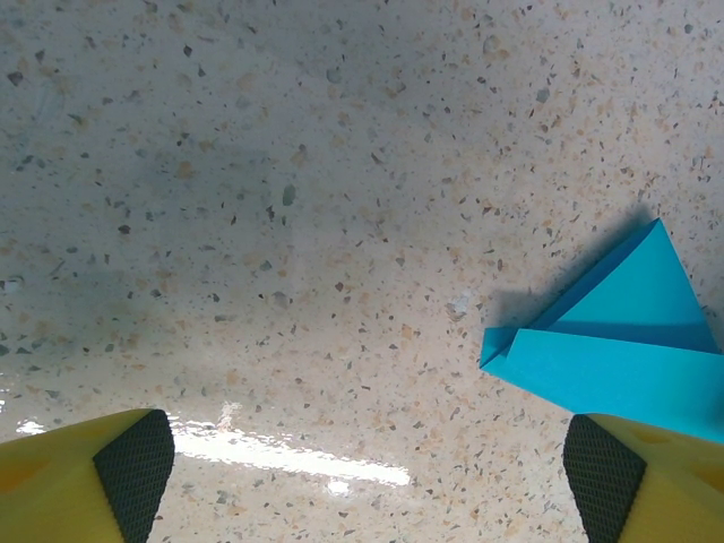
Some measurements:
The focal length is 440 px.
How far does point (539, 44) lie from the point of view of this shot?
13.3 cm

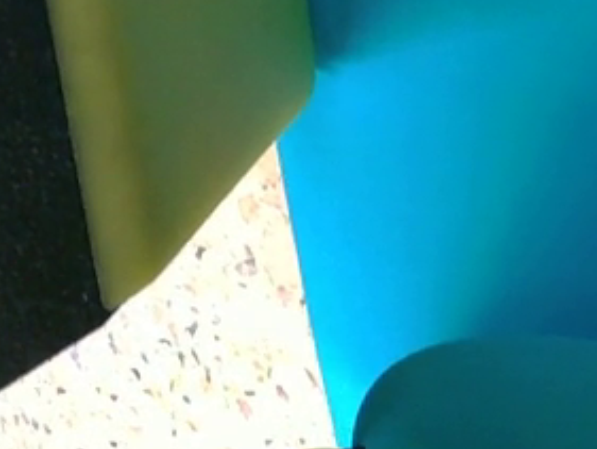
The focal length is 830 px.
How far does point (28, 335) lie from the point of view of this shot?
6.6 cm

